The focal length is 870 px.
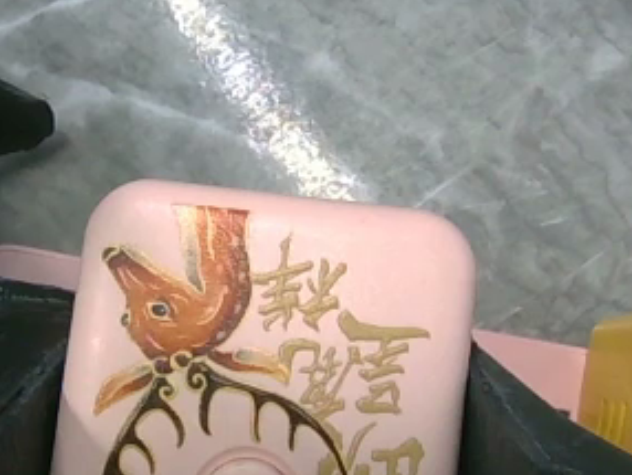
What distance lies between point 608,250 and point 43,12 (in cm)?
16.5

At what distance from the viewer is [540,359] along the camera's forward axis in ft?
0.643

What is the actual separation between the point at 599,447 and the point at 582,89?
15.4 centimetres

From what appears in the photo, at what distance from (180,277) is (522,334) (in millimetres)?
127

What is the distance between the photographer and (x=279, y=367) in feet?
0.389

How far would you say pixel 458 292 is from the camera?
12.2cm

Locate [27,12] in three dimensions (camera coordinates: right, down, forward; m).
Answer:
(-0.080, -0.062, 0.239)

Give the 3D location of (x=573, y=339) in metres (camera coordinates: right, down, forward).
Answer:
(0.066, 0.026, 0.224)

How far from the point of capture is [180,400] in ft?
0.387

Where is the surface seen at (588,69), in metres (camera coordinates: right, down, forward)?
(0.072, -0.045, 0.233)

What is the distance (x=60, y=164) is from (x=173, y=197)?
0.120 m

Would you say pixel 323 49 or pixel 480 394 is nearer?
pixel 480 394

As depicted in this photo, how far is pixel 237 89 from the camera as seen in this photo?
0.769 ft

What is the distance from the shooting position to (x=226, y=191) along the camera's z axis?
0.412ft

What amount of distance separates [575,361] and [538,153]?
0.061 m

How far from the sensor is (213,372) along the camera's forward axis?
0.389 ft

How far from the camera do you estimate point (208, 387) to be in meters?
0.118

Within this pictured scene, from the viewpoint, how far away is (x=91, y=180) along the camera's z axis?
0.232 meters

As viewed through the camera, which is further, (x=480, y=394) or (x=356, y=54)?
(x=356, y=54)

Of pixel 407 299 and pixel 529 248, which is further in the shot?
pixel 529 248

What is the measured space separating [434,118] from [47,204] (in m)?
0.106
